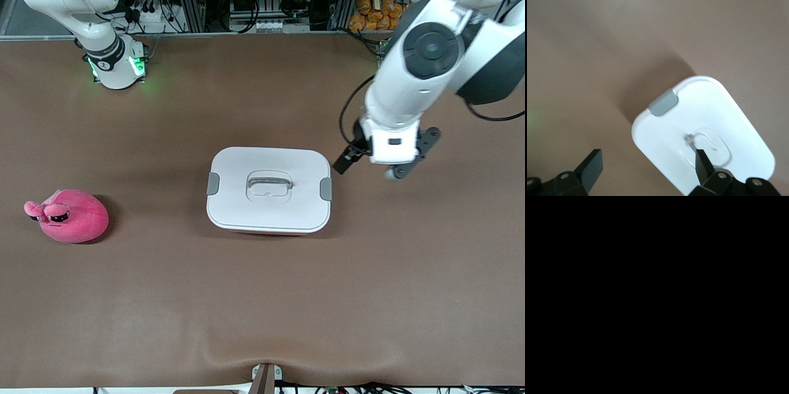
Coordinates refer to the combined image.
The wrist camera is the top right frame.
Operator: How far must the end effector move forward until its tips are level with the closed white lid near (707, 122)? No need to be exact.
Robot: Roughly 19 centimetres
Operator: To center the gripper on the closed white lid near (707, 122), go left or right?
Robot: Right
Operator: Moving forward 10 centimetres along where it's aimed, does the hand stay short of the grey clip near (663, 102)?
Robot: Yes
